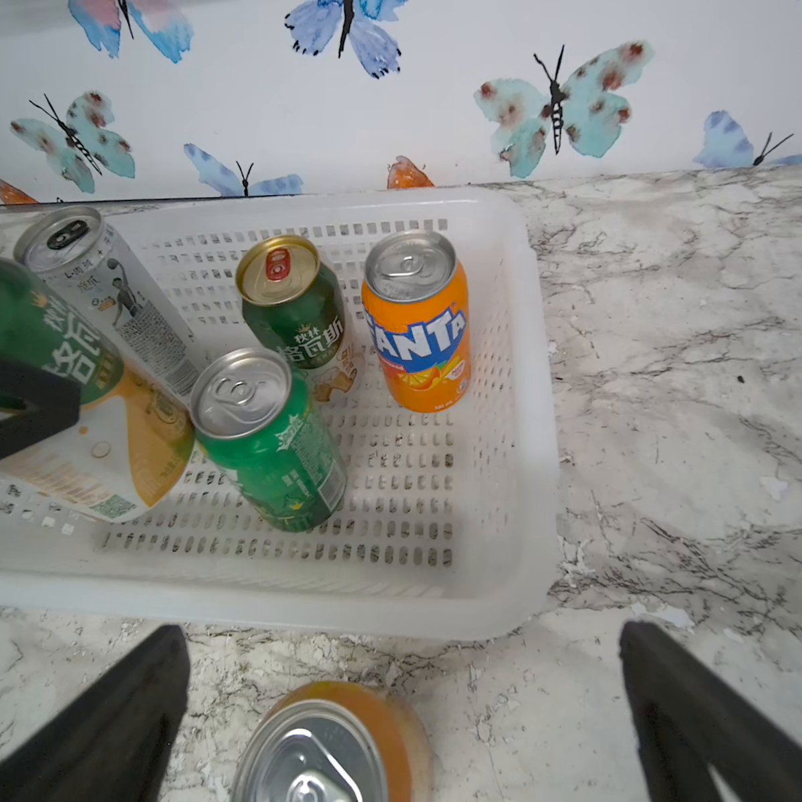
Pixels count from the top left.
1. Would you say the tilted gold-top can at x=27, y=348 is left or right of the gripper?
Left
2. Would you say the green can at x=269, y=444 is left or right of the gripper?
Left
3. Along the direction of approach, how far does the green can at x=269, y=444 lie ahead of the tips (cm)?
Approximately 12.5 centimeters
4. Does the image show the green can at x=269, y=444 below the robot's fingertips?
No
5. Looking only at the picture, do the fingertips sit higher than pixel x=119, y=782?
Yes
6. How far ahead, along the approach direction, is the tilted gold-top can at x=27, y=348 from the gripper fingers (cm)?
Approximately 7.4 centimeters
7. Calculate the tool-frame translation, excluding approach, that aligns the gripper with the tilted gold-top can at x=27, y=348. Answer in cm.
Left by 12.1 centimeters, then up by 3.6 centimeters
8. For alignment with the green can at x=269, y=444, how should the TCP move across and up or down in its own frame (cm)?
Left by 6.2 centimeters, then down by 2.9 centimeters
